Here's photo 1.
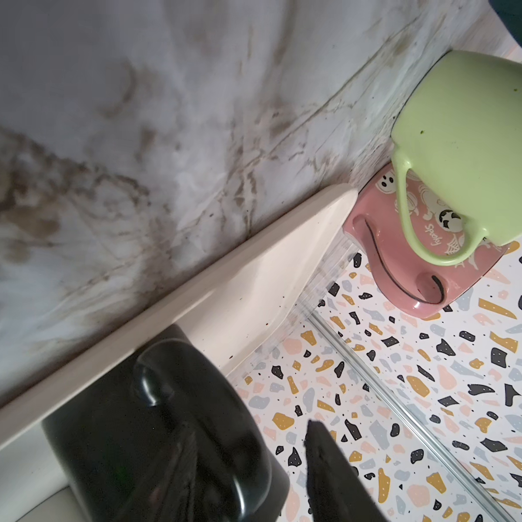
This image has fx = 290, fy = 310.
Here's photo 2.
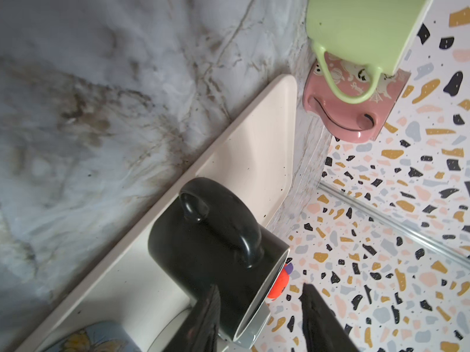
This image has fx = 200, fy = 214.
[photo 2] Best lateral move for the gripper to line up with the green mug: right.
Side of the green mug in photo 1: right.
